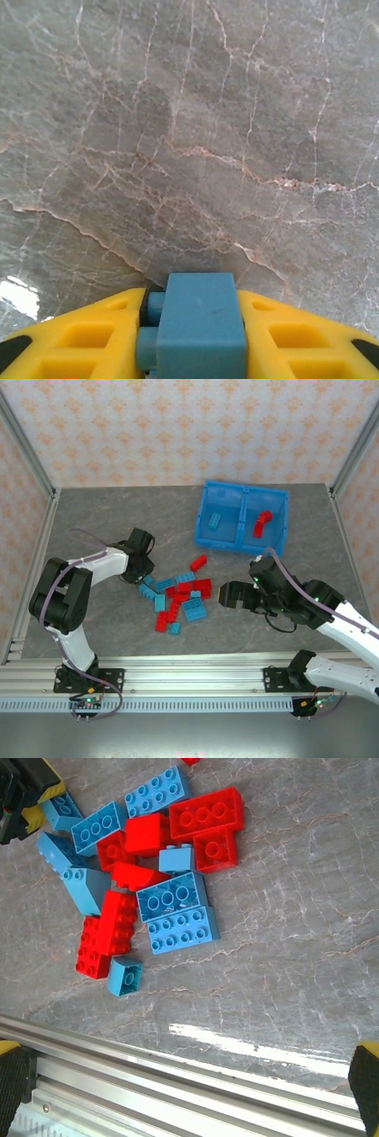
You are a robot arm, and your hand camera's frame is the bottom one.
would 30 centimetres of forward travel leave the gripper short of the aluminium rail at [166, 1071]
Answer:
no
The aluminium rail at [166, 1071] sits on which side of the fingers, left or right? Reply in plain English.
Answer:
My answer: left.
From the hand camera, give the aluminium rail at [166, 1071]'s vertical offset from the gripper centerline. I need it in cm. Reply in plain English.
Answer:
I'd say 20.0 centimetres down.
